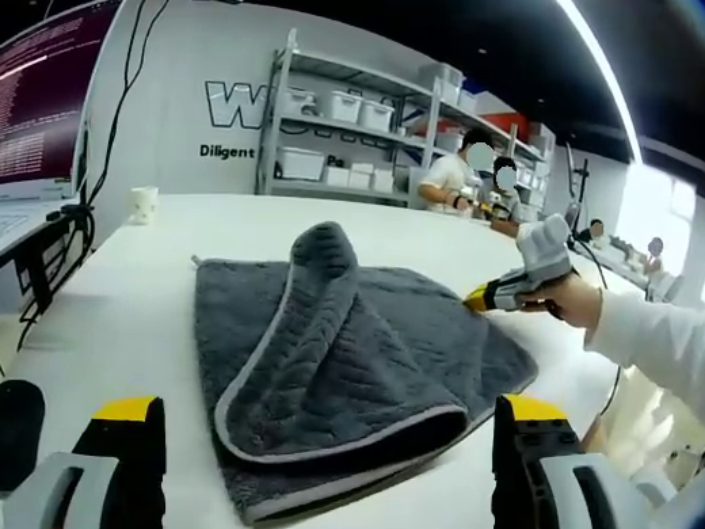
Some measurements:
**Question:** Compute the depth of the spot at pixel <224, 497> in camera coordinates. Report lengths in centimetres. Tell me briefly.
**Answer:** Somewhere near 11.1 cm.

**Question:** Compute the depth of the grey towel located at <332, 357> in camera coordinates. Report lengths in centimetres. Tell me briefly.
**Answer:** Somewhere near 20.1 cm.

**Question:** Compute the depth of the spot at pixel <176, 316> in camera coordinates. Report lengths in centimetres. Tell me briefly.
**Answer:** Somewhere near 26.5 cm.

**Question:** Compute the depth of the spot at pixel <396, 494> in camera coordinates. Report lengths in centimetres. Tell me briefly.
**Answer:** Somewhere near 13.6 cm.

